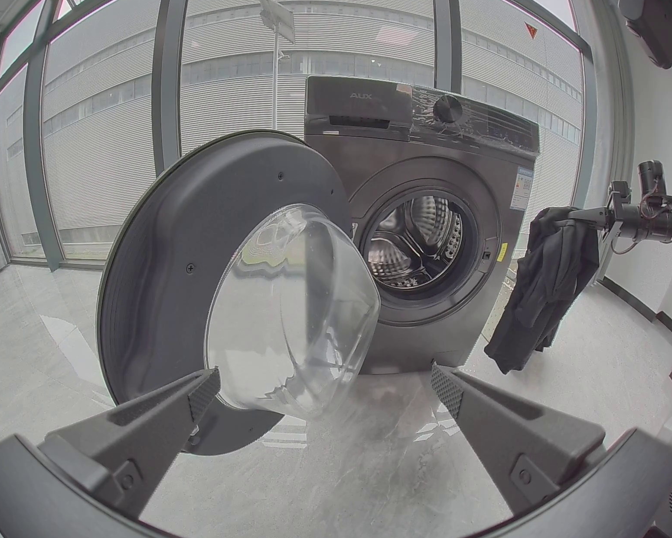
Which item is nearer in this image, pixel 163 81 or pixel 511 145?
pixel 511 145

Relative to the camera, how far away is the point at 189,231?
0.14 m

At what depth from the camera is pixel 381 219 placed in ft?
1.62

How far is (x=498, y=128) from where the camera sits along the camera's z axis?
1.293 ft

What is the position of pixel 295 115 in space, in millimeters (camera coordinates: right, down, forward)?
(-195, -780, 984)

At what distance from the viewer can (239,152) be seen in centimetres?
16.5

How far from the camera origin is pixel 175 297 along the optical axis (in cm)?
14.2

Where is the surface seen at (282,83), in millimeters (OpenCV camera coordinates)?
(-262, -937, 907)

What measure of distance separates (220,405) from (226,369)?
53 millimetres

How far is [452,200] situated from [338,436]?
26.80 inches

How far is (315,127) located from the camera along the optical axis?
1.297 ft

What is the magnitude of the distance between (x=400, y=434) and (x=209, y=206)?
2.372ft

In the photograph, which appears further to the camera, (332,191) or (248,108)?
(248,108)

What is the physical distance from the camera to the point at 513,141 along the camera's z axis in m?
0.40

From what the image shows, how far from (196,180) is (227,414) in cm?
25.1

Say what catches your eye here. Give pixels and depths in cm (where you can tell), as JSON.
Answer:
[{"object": "door", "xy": [184, 273], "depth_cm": 14.4}, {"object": "floor", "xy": [339, 481]}, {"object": "grey garment", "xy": [547, 290]}]

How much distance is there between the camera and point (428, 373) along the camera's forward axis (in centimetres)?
75.7

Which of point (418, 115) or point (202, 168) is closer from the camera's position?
point (202, 168)
